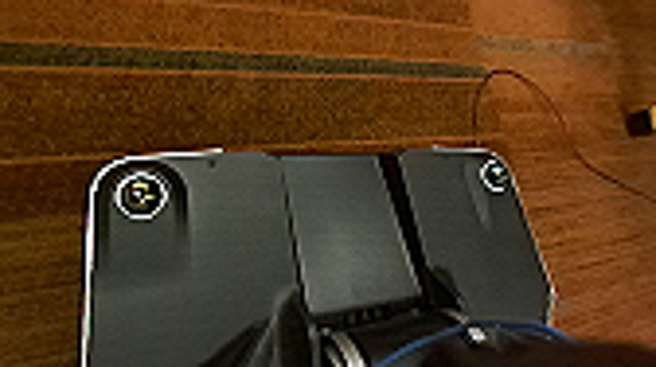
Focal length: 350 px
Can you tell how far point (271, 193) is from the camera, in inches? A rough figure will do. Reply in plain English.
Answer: The z-distance from the camera to point (271, 193) is 19 in.
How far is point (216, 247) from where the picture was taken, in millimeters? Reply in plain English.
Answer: Point (216, 247) appears at a camera distance of 435 mm.
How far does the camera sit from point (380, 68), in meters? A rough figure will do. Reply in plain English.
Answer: The z-distance from the camera to point (380, 68) is 0.96 m.
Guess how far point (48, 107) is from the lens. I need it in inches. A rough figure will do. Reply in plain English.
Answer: The distance from the camera to point (48, 107) is 26 in.
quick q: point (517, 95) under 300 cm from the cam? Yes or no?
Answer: Yes
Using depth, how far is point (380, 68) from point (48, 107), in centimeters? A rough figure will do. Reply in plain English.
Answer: From point (380, 68) to point (48, 107) it is 75 cm.
